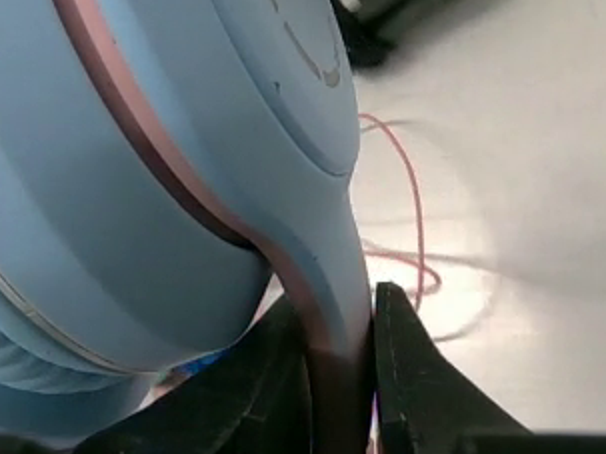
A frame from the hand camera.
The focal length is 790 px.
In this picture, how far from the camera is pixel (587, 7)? Roughly 36.2 cm.
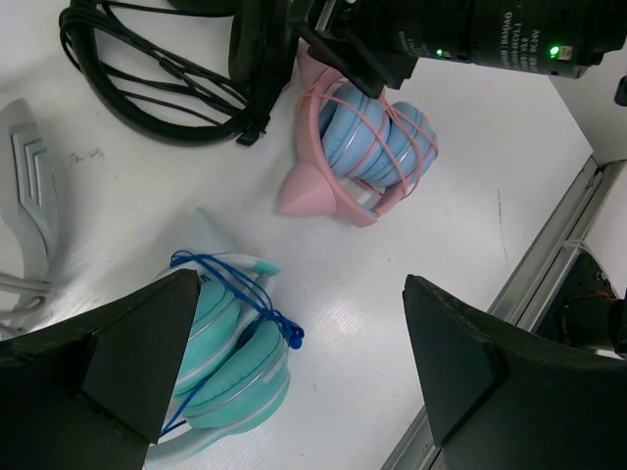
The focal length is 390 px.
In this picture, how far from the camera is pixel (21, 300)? Roughly 22.1 cm.
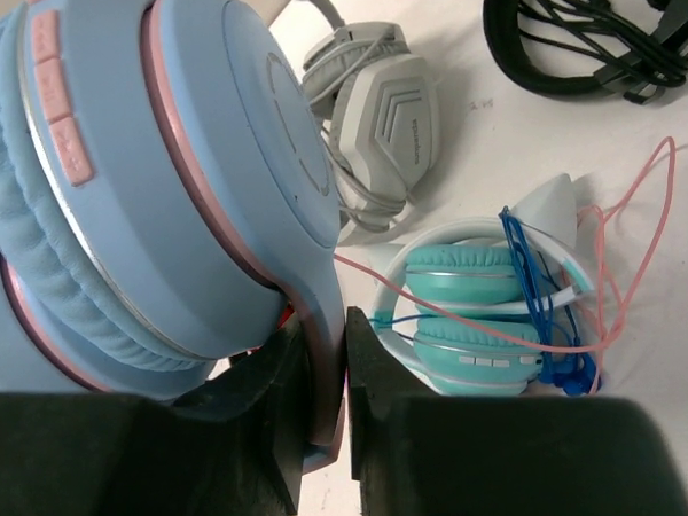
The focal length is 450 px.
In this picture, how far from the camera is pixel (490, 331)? Roughly 27.8 cm.
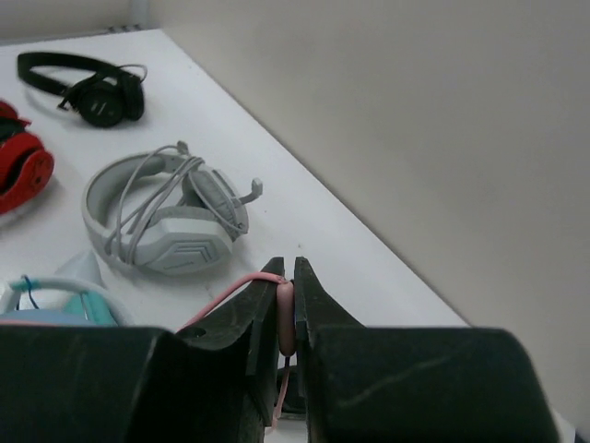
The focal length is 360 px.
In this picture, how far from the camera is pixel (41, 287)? Roughly 35.9 cm.
